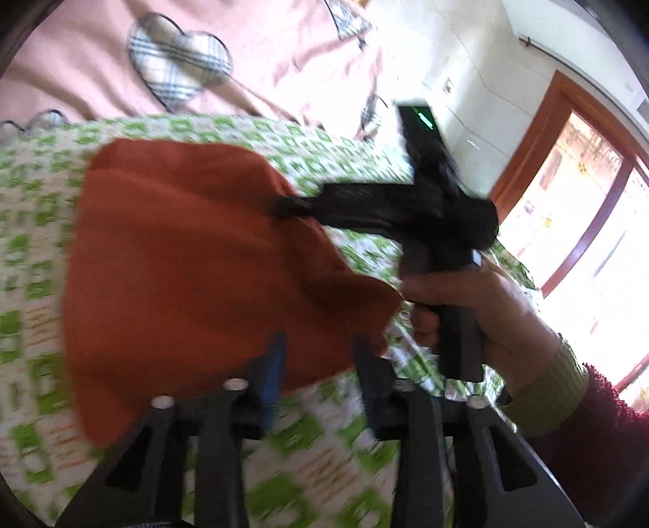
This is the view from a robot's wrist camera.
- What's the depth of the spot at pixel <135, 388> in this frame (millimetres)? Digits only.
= 107
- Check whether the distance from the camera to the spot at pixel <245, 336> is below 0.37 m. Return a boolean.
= True
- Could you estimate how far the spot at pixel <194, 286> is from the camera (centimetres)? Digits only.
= 16.4
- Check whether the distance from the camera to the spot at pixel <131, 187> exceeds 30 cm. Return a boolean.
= False
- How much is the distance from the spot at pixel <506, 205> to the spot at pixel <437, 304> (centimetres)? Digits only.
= 188.8
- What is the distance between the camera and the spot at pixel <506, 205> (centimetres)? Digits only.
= 141.8
